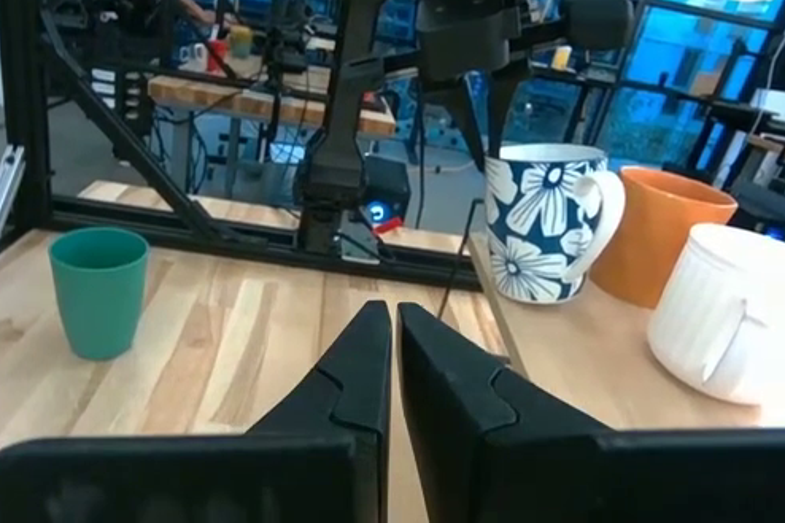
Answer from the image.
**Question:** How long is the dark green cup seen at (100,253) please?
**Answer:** About 11.8 centimetres

